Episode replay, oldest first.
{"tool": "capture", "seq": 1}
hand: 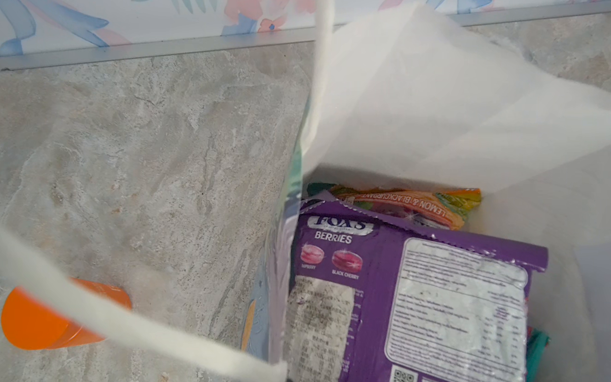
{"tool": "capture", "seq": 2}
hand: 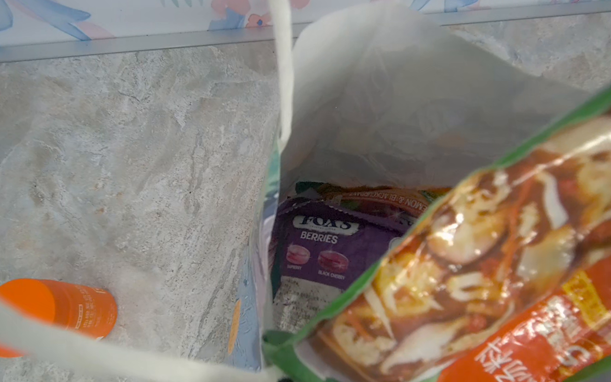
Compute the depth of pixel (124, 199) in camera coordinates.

approximately 0.337 m

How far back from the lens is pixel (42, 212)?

approximately 0.317 m

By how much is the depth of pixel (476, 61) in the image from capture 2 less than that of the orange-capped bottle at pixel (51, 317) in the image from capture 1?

0.076 m

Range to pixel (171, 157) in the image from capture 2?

approximately 0.363 m

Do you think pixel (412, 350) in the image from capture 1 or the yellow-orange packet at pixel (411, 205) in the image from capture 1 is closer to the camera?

pixel (412, 350) in the image from capture 1

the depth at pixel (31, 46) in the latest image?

approximately 0.387 m

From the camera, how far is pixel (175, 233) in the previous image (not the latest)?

approximately 0.342 m

